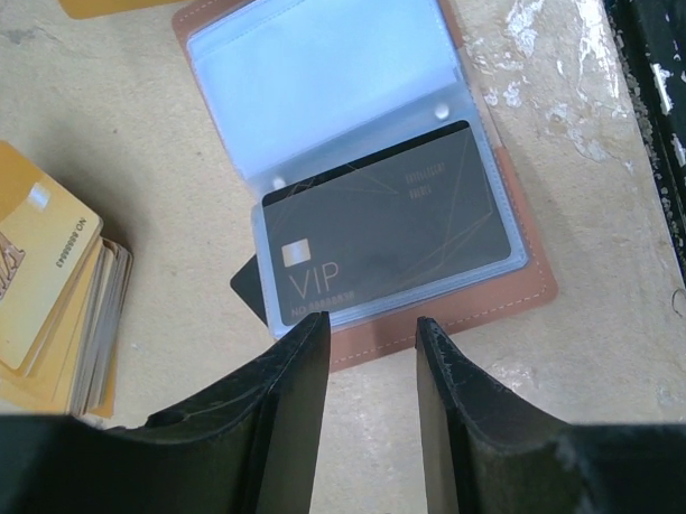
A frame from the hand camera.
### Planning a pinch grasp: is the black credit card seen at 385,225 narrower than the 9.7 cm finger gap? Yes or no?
Yes.

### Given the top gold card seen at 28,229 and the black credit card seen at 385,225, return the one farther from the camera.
The top gold card is further away.

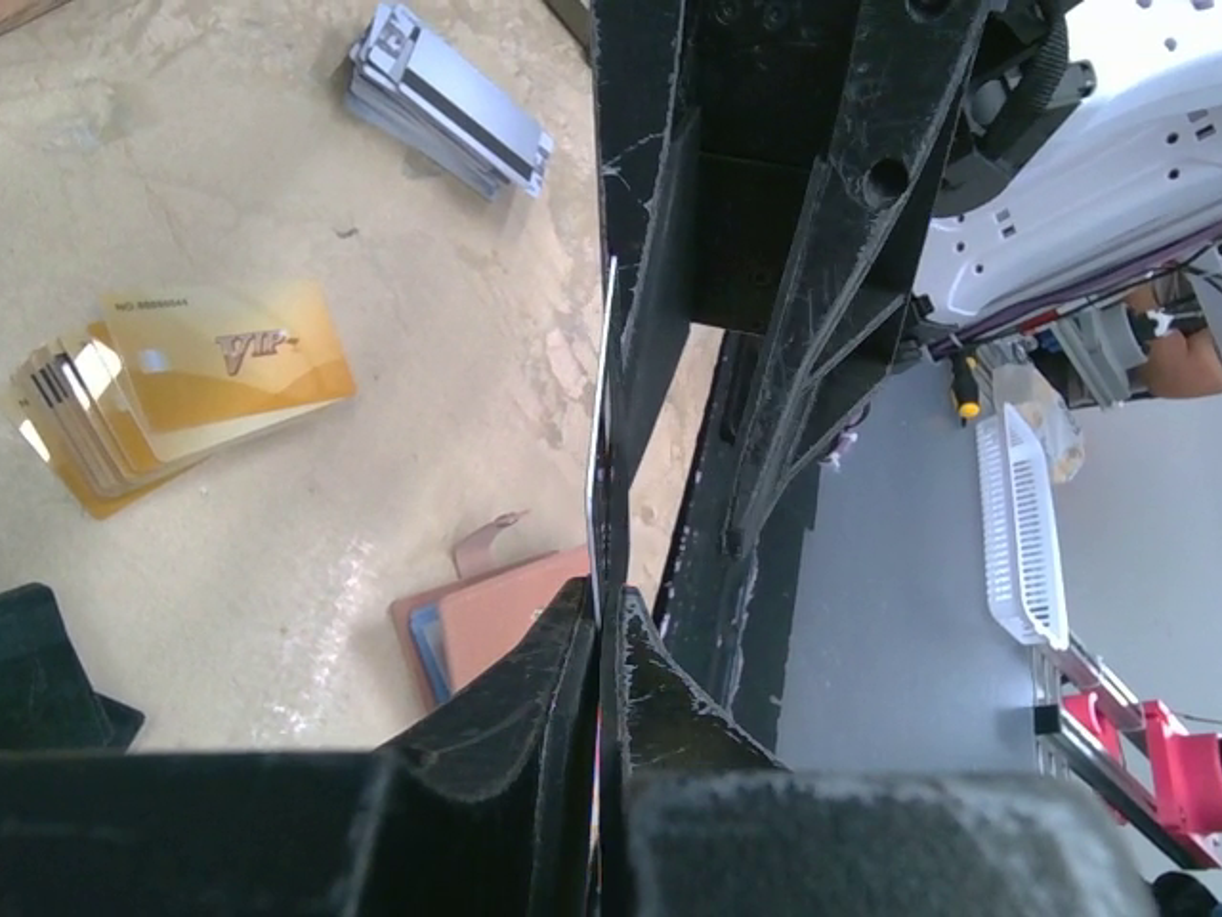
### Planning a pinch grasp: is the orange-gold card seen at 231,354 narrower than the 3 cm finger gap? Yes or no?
No.

